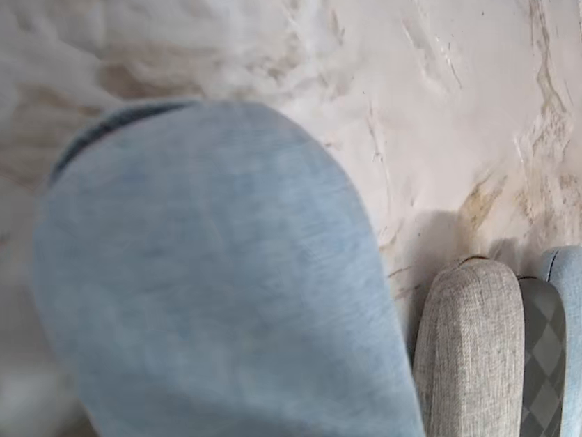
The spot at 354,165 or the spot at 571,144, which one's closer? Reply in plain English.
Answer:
From the camera's viewpoint, the closer of the spot at 571,144 and the spot at 354,165 is the spot at 354,165.
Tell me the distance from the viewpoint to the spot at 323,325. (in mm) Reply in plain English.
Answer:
The depth at the spot at 323,325 is 88 millimeters.
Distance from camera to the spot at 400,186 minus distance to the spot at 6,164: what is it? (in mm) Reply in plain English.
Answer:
The spot at 400,186 sits deeper in the scene than the spot at 6,164, by 77 millimeters.
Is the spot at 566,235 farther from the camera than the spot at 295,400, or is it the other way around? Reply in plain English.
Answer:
From the camera's viewpoint, the farther of the spot at 566,235 and the spot at 295,400 is the spot at 566,235.
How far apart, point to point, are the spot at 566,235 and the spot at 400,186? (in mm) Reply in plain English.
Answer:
Taking depth into account, the spot at 566,235 and the spot at 400,186 are 221 millimeters apart.
